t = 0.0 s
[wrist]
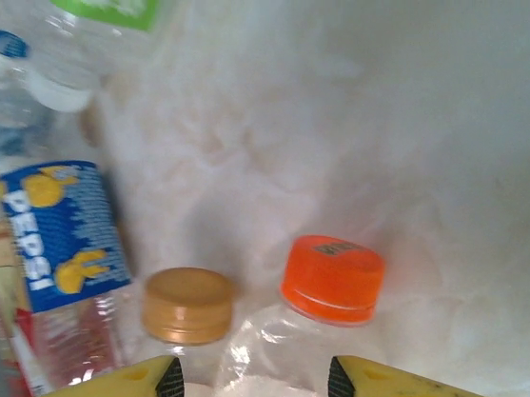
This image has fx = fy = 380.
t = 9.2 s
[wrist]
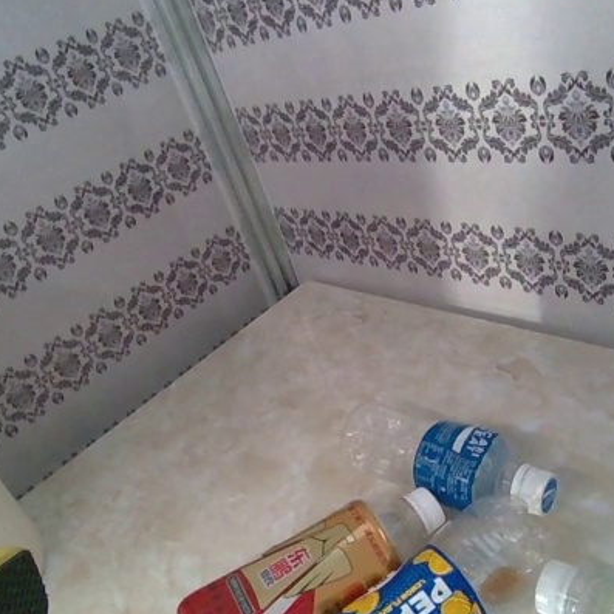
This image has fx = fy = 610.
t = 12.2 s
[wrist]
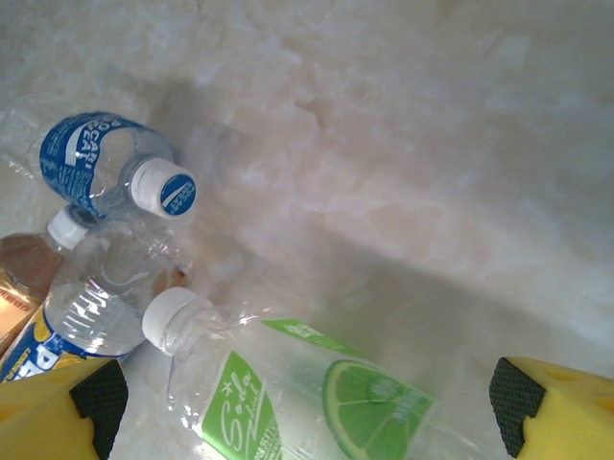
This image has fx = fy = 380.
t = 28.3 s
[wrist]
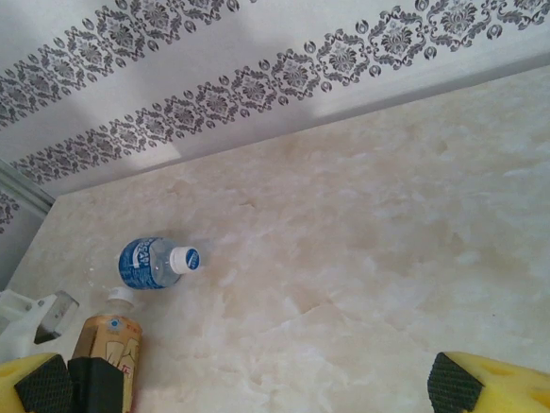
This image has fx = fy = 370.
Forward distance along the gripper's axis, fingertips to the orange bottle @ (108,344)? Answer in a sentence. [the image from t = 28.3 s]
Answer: Ignoring sideways offset, the orange bottle @ (108,344) is ahead of the fingertips along the tool axis by 8.9 in.
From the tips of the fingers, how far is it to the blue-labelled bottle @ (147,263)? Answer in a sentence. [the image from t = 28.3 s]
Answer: The Euclidean distance from the gripper fingertips to the blue-labelled bottle @ (147,263) is 13.8 in.
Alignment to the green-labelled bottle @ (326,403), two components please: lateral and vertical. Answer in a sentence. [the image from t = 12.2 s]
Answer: For a straight-on approach to the green-labelled bottle @ (326,403), shift the end effector 0.2 in to the right and 1.4 in down.
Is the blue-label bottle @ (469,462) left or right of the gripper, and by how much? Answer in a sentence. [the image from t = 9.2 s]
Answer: The left/right displacement of the blue-label bottle @ (469,462) relative to the tool tip is 3.6 in to the right.
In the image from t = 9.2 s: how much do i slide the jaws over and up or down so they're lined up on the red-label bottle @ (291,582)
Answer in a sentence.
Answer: The sideways and vertical offset from the gripper's axis to the red-label bottle @ (291,582) is 1.1 in to the left and 8.5 in down.
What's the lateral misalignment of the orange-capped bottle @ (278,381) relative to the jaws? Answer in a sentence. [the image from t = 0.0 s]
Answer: Centering the tool tip on the orange-capped bottle @ (278,381) calls for a sideways translation of 0.4 in to the right.
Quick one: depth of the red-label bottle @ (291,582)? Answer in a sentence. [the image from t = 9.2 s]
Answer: The range from the camera to the red-label bottle @ (291,582) is 14.6 in.
